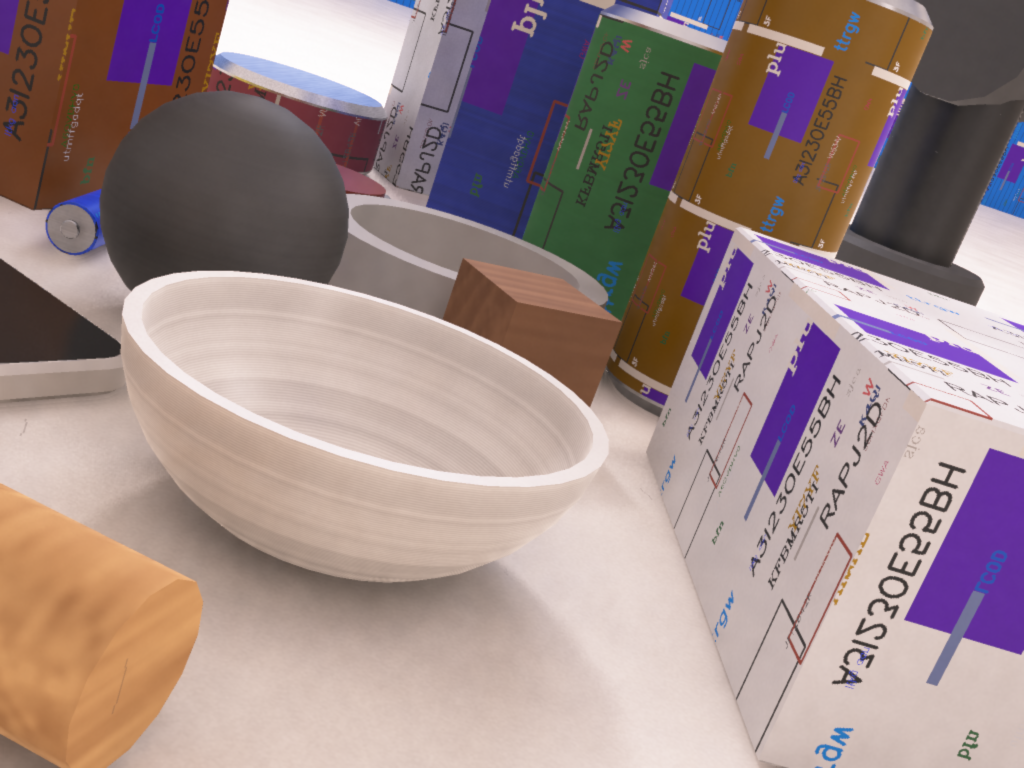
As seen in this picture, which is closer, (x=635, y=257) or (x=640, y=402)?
(x=640, y=402)

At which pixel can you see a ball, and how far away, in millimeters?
[223, 193], 255 millimeters

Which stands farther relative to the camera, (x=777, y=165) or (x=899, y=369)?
(x=777, y=165)

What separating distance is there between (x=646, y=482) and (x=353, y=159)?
28.9cm

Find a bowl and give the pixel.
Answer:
(356,403)

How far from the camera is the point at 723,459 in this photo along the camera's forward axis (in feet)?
0.819

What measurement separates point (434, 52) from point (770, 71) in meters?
0.259

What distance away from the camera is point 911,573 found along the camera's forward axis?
178 mm

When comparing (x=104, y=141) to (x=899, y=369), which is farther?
(x=104, y=141)

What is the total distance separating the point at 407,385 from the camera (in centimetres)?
24.7

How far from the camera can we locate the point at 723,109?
1.085ft

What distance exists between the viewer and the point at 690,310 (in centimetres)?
33.8

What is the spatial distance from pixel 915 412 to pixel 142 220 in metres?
0.170

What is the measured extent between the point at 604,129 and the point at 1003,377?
8.75 inches

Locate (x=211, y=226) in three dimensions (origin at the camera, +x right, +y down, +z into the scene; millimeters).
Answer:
(-66, -35, 255)

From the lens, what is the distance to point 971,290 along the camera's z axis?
732 millimetres

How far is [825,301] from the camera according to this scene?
0.224 metres

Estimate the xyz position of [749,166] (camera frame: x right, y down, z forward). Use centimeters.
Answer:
(6.6, -6.1, 32.5)

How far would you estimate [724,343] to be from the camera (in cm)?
27.4
